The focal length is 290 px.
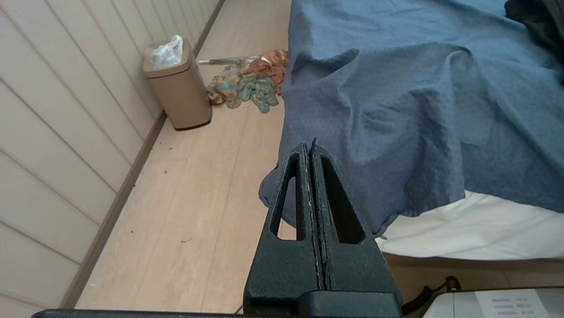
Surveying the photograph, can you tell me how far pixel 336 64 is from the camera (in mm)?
379

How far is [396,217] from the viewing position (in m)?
0.39

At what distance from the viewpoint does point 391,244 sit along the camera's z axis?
420 mm

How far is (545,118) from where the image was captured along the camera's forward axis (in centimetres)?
32.5
